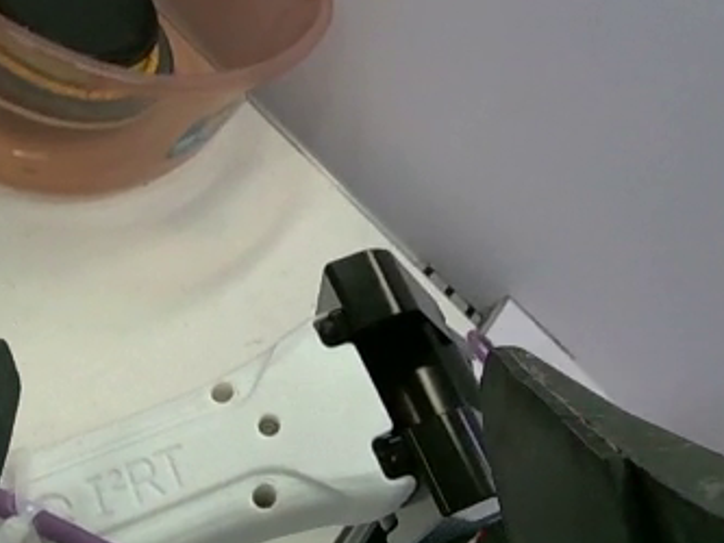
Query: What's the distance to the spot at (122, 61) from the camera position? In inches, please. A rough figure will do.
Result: 26
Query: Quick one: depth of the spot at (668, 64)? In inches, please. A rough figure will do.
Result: 29
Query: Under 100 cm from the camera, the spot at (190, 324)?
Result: Yep.
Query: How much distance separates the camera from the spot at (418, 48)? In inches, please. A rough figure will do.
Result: 32
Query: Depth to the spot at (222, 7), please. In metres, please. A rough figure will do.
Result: 0.83
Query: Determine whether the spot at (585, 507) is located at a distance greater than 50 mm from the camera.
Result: Yep.
